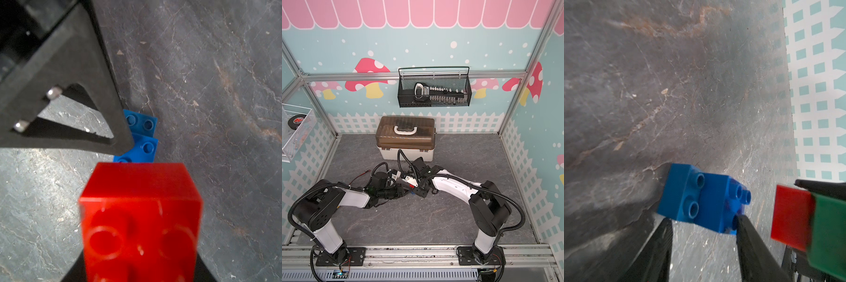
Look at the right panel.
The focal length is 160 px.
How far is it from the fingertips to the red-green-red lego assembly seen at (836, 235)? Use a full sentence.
The gap between the jaw tips and the red-green-red lego assembly seen at (836, 235) is about 7.0 centimetres.
